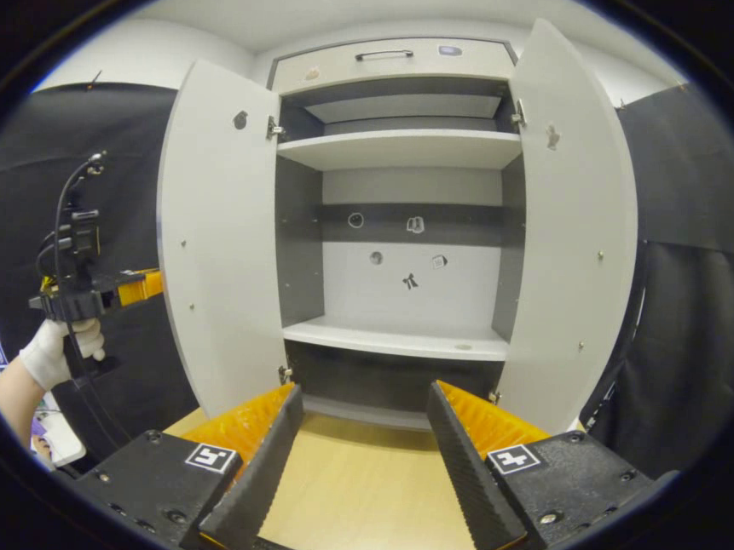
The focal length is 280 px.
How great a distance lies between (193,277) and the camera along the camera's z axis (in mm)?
310

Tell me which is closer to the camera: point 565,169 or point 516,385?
point 565,169

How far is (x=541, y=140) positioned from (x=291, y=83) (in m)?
0.499

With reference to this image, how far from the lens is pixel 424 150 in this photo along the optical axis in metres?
0.489

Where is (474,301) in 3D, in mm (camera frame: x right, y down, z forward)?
(311, 86, 745)

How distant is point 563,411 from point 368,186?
733 millimetres

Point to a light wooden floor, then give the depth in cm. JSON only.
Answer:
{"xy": [361, 489], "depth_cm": 42.6}

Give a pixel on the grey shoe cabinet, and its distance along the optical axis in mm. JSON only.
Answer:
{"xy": [403, 149], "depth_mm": 492}

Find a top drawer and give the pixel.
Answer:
(395, 55)

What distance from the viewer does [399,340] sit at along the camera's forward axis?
1.865 ft

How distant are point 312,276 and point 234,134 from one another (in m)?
0.482

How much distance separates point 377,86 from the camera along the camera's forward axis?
1.442 feet

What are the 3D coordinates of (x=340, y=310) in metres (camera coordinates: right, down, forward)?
(-0.083, 0.126, 0.850)

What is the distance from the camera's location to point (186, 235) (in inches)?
11.42

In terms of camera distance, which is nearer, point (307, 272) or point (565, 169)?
point (565, 169)

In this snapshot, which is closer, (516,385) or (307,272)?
(516,385)

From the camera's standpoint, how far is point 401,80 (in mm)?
405

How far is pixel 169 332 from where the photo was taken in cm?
90.3

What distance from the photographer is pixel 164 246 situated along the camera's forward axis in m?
0.254

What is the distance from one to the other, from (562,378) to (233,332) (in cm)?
46.4
